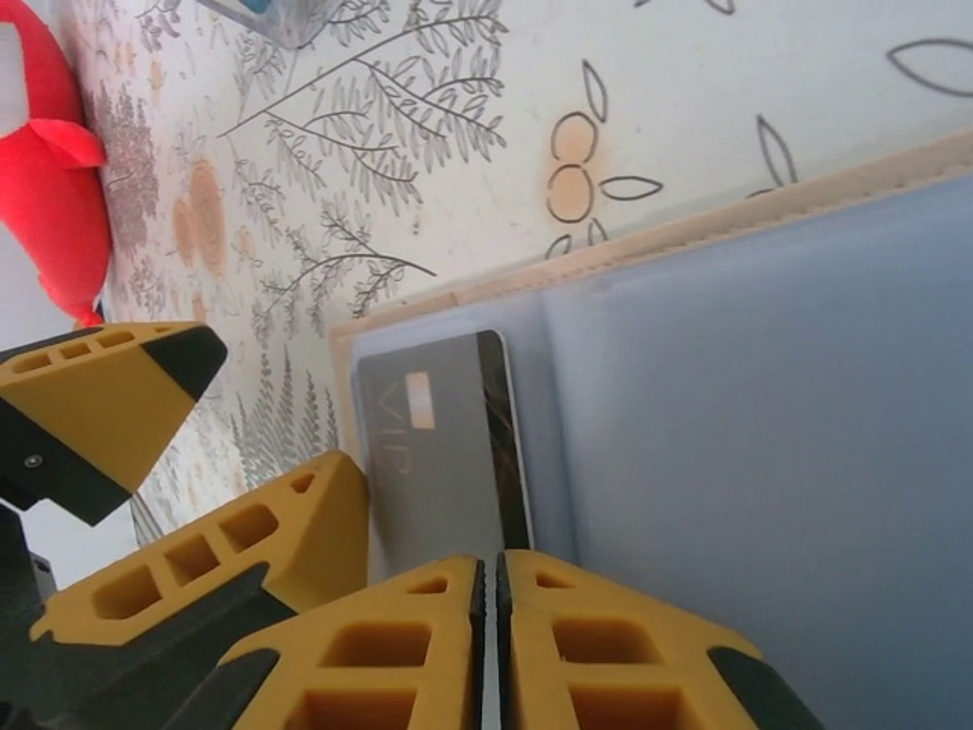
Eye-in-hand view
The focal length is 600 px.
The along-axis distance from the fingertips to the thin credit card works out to 3.6cm.
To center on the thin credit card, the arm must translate left.
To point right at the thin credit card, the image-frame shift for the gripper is up.
